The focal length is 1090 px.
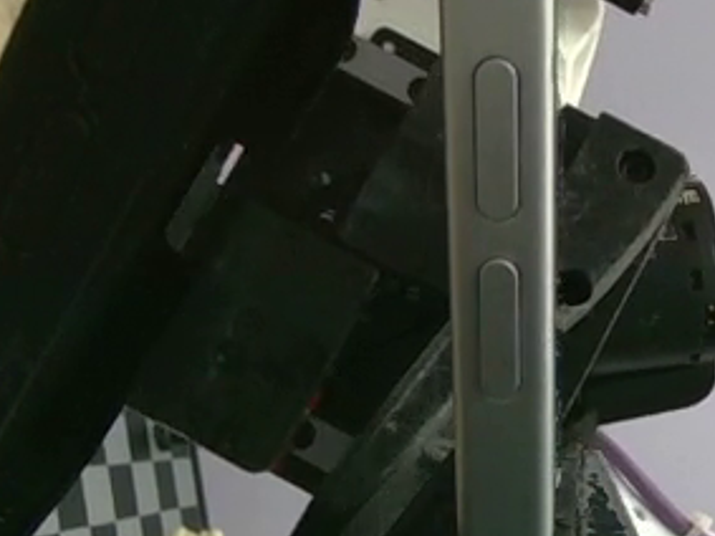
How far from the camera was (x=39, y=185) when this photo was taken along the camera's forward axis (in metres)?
0.161

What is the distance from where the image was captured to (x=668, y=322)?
0.993 ft

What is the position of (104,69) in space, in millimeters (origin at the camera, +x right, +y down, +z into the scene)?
(-32, -26, 154)

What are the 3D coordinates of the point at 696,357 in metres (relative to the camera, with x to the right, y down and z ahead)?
(0.102, 0.027, 0.317)

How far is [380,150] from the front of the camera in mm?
236

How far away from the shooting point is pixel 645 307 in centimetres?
29.7

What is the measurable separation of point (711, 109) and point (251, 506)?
0.502m

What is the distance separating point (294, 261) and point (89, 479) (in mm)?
510

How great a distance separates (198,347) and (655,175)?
10.1 centimetres

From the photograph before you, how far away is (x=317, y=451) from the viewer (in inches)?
9.34

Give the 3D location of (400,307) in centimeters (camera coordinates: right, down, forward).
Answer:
(1.0, 0.8, 23.5)

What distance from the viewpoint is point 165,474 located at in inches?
31.98

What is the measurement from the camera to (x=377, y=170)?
0.760 feet

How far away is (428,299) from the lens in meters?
0.234

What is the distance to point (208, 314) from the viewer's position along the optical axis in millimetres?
233
